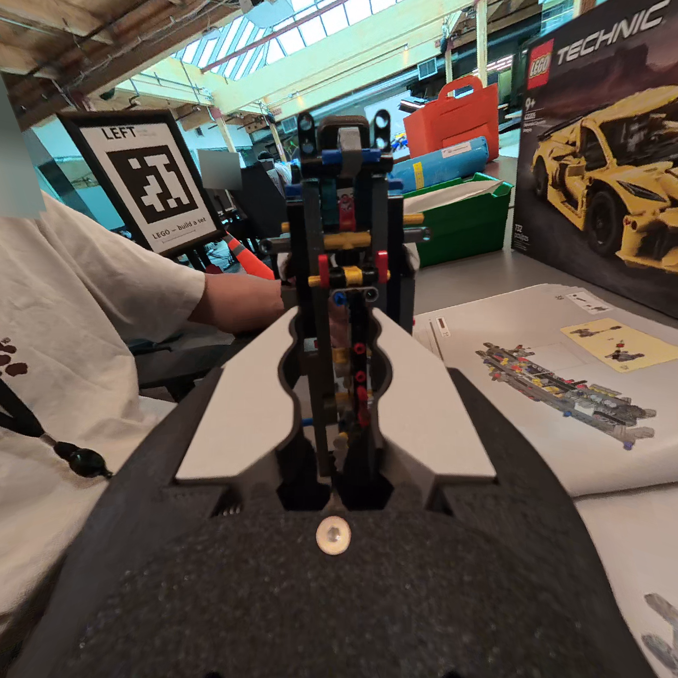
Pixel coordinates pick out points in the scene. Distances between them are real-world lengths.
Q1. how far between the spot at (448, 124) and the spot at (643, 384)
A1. Around 1314 mm

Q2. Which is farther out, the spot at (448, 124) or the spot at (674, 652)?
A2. The spot at (448, 124)

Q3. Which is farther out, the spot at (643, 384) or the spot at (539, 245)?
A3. The spot at (539, 245)

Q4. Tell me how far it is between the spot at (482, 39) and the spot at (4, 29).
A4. Around 6710 mm

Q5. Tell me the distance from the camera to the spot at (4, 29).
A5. Around 3239 mm

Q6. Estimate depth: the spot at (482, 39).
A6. Around 4903 mm

